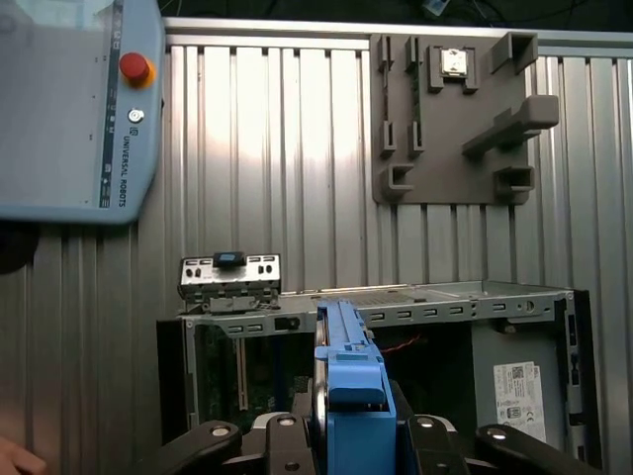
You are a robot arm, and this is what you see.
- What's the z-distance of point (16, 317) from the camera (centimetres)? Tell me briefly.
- Around 45.2 cm.
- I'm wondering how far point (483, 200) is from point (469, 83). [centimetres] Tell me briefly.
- About 15.0 cm apart.
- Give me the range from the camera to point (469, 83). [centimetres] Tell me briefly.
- I'd estimate 49.5 cm.
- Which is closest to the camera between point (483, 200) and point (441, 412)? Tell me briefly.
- Point (441, 412) is closest.
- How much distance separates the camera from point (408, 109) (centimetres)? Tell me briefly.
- Its depth is about 49.4 cm.
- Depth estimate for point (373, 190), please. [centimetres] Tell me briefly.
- 49.2 cm from the camera.
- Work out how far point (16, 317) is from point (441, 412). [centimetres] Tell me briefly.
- approx 49.3 cm
